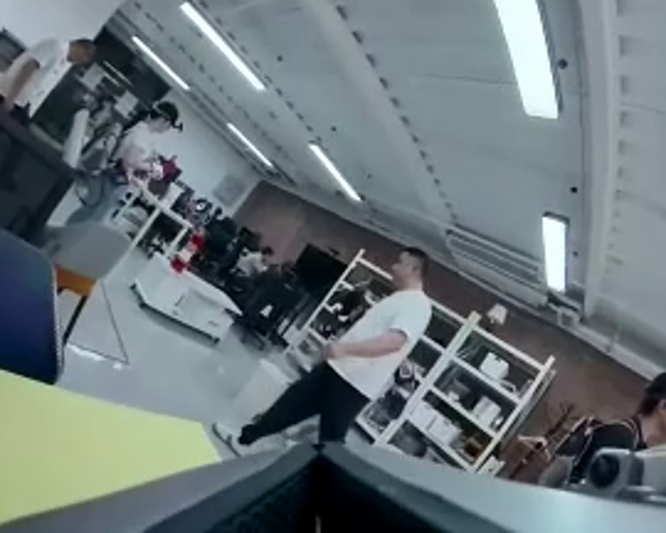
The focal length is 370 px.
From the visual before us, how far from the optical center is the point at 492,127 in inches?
107.75

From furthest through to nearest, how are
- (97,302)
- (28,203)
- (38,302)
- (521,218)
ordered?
(521,218) > (97,302) > (28,203) > (38,302)

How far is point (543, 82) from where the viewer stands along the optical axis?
5.264 ft

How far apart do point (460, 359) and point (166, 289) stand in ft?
10.768

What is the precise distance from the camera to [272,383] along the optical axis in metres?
2.844

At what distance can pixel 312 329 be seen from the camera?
14.553ft

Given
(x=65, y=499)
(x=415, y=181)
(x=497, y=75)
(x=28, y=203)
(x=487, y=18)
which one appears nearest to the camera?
(x=65, y=499)

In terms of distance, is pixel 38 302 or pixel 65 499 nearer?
pixel 65 499

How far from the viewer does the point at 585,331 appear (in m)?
3.849

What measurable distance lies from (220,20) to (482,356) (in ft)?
16.390

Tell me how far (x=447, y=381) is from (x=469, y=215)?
77.51 inches

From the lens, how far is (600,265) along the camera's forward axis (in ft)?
9.914

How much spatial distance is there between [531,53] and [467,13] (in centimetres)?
70.4

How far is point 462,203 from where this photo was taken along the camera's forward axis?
4.194 meters

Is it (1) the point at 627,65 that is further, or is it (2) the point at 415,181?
(2) the point at 415,181

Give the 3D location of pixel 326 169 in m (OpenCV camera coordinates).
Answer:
(-0.071, -1.236, 4.635)

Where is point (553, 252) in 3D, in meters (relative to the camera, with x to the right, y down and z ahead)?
(1.861, -0.113, 2.929)

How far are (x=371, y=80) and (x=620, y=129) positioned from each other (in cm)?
201.6

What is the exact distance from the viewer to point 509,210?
3.631m

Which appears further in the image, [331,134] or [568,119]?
[331,134]

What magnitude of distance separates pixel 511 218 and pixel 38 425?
408.3 cm

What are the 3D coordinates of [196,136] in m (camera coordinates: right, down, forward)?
(-1.693, -1.625, 4.331)

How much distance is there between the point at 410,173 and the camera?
4079 millimetres
